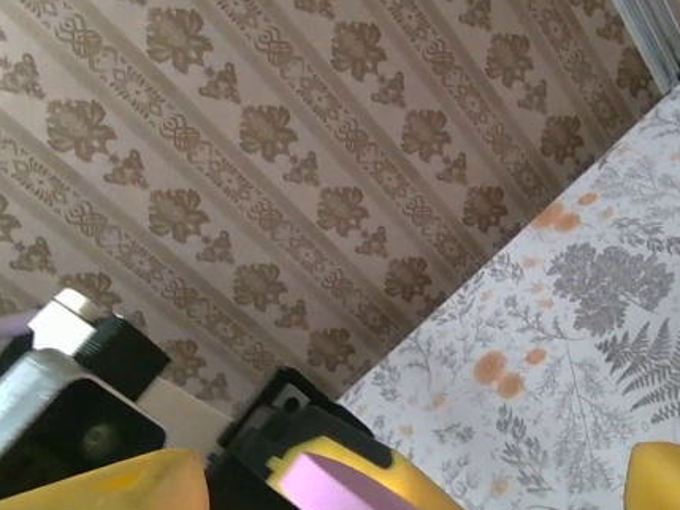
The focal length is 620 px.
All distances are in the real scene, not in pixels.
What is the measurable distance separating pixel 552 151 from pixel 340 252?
32.0 centimetres

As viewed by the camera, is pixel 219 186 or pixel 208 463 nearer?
pixel 208 463

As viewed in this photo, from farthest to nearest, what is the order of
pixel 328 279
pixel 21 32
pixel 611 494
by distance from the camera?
pixel 328 279 > pixel 21 32 > pixel 611 494

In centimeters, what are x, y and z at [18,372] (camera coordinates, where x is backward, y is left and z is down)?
(-16.8, 8.2, 3.0)

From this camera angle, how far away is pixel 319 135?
29.18 inches

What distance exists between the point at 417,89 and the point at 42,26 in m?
0.40

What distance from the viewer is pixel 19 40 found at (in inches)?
25.23

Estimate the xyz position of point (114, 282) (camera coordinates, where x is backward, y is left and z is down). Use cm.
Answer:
(-75.4, 26.0, 3.2)

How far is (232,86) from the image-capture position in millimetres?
700

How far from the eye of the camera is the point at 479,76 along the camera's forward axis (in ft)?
2.48

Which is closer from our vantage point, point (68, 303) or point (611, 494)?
point (68, 303)

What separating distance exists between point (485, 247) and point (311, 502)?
767 mm

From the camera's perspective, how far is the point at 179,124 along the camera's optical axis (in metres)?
0.70

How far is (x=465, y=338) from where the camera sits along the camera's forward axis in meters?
0.70

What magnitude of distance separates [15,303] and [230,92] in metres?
0.34

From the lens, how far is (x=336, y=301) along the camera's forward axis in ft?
2.72

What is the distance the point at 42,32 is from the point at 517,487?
629mm

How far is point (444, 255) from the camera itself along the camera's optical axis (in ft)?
2.75

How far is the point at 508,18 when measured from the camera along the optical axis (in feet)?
2.41

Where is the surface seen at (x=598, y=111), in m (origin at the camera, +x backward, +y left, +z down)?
(-0.810, -0.354, -0.197)

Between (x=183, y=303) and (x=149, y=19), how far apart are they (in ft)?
1.07

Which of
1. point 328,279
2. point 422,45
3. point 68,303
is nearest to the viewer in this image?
point 68,303

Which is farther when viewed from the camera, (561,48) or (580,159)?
(580,159)
